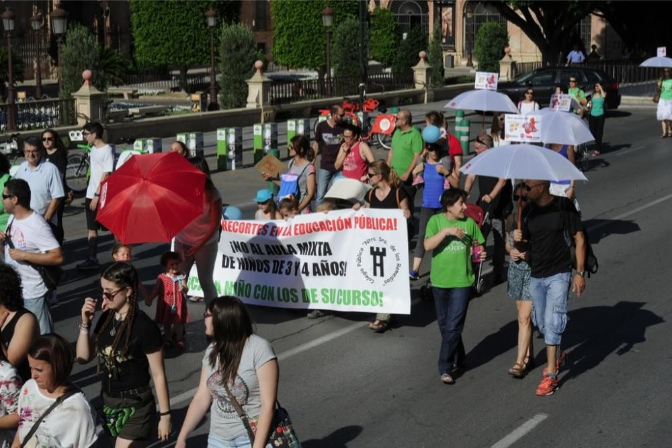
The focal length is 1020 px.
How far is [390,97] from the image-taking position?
3703 cm

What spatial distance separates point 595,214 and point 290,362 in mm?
8478

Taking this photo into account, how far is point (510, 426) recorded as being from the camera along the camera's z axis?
7844 millimetres

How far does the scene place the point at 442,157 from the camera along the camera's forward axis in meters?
12.1

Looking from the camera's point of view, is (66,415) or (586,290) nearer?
(66,415)

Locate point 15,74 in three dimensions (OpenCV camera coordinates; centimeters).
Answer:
(-1205, -562, 3844)

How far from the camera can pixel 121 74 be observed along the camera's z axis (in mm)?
37094

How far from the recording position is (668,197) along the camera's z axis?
17938 millimetres

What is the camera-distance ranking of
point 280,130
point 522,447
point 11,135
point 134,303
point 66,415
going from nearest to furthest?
point 66,415, point 134,303, point 522,447, point 11,135, point 280,130

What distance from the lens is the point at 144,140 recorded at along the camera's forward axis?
2009cm

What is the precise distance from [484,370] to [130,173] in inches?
141

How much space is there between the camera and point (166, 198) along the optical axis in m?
8.60

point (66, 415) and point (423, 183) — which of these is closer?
point (66, 415)

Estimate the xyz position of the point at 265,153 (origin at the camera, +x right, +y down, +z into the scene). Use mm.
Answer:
(-1573, -1588, 22891)

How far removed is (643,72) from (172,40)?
20.4m

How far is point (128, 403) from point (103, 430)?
2.03 metres

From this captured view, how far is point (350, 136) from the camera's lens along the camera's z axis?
13.3 m

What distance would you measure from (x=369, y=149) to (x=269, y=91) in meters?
19.1

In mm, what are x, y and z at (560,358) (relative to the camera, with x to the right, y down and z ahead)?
(1928, 1156, 8766)

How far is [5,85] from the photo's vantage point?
135 ft

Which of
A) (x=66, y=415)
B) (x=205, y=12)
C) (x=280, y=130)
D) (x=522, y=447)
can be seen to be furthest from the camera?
(x=205, y=12)

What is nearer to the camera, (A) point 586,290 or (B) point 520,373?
(B) point 520,373

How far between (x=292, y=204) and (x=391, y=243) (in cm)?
134
